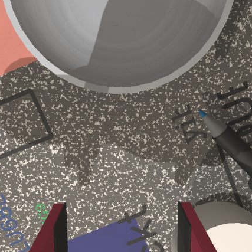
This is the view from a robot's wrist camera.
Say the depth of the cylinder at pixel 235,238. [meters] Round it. Depth: 0.17 m.
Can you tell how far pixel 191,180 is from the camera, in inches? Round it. Roughly 8 in from the viewpoint.
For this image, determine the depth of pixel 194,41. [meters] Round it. 0.16 m or so.
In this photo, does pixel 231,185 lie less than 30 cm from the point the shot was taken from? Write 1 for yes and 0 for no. 1
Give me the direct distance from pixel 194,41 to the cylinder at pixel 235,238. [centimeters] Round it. Close to 10 cm.
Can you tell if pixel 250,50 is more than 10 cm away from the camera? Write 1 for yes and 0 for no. 1
